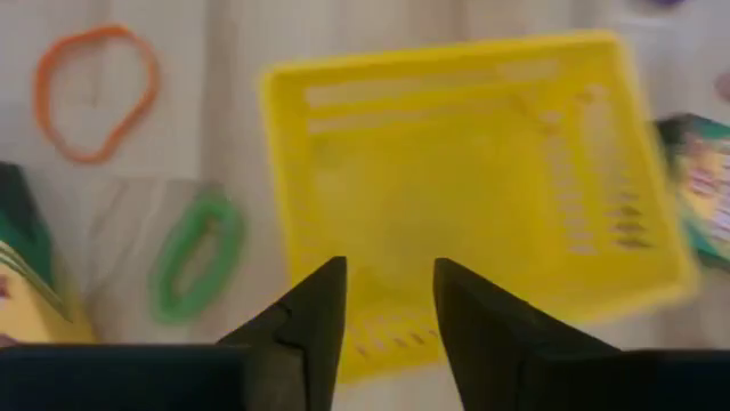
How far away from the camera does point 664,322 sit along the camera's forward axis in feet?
0.686

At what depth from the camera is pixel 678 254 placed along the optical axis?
151mm

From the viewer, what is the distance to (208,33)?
7.34 inches

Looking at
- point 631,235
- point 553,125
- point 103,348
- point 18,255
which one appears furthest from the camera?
point 553,125

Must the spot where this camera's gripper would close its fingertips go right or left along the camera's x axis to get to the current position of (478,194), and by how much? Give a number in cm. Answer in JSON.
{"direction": "right", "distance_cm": 5.1}

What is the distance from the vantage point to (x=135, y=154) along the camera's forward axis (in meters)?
0.176

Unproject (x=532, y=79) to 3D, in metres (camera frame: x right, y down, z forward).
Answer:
(0.083, -0.063, 0.181)

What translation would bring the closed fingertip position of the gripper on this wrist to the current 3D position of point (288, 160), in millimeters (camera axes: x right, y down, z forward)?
(-39, -37, 34)

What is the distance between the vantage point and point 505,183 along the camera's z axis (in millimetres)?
200

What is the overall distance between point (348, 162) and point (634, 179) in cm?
13.0

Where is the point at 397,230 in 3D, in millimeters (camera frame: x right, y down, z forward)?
(18, 11, 189)

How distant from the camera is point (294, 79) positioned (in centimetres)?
14.0

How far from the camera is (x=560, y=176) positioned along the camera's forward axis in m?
0.199

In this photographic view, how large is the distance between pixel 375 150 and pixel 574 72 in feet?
0.332

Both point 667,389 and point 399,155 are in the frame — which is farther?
point 399,155

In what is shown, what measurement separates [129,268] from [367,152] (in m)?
0.126

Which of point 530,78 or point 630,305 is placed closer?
point 630,305

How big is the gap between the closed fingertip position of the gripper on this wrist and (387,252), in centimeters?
7.8

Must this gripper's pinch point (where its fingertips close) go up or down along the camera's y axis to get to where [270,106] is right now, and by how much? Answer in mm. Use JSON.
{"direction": "up", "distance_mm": 56}

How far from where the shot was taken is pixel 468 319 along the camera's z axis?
8.0 centimetres

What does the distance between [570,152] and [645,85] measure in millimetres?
81

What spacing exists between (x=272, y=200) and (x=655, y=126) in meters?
0.216

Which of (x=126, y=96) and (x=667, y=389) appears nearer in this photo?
(x=667, y=389)

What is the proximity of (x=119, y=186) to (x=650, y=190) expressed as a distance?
23.8 cm

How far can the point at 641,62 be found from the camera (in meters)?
0.224

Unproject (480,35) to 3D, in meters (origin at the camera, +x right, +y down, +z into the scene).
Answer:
(0.067, -0.097, 0.209)

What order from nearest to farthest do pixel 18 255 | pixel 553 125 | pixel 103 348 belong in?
pixel 103 348
pixel 18 255
pixel 553 125
